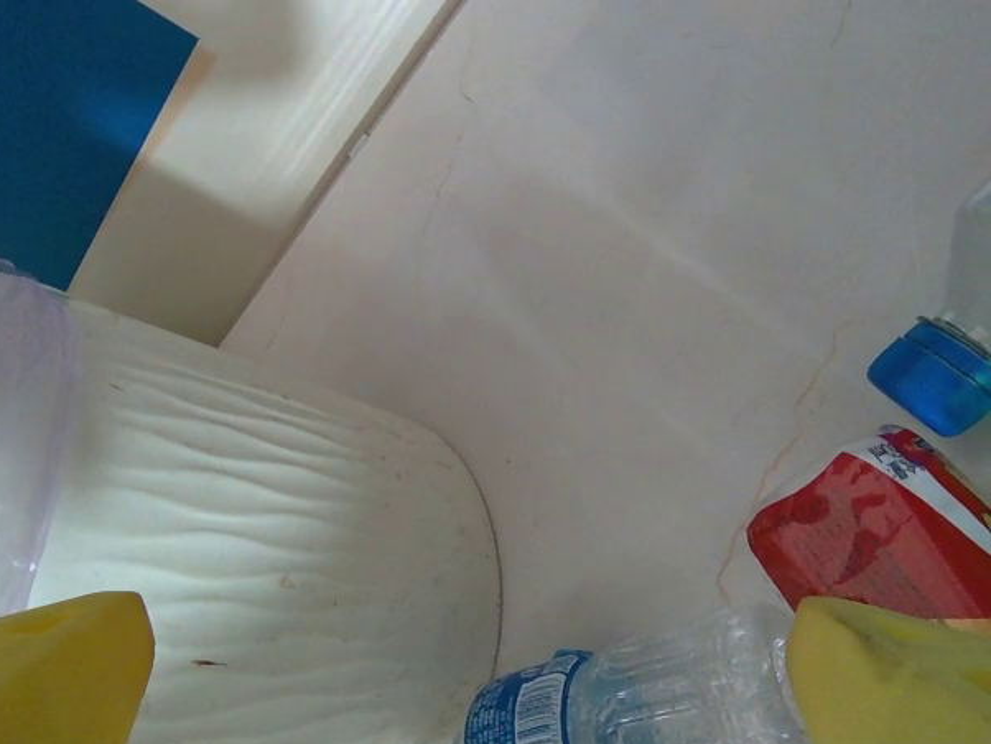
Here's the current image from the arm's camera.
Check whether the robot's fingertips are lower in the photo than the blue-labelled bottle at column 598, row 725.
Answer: no
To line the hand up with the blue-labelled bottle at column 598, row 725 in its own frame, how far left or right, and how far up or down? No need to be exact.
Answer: 43 millimeters right, 118 millimeters down
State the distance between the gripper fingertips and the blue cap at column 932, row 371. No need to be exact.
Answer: 159 millimeters
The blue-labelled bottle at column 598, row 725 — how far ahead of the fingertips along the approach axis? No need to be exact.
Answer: 70 millimeters
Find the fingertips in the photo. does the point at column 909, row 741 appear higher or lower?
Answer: lower
